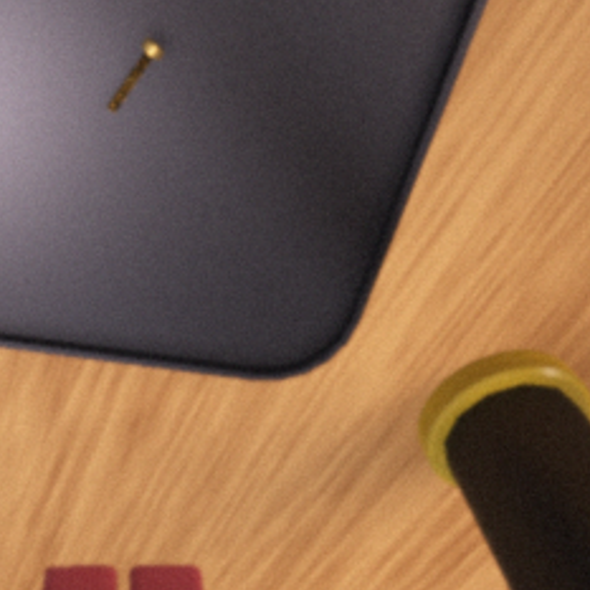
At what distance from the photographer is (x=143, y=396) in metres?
0.398

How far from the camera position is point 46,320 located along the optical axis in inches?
14.22

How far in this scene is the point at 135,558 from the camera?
45.8 centimetres

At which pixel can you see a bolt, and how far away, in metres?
[135,72], 0.312 metres

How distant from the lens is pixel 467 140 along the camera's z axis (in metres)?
0.366

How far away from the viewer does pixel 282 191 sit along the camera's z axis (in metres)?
0.356

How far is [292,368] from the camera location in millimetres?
397
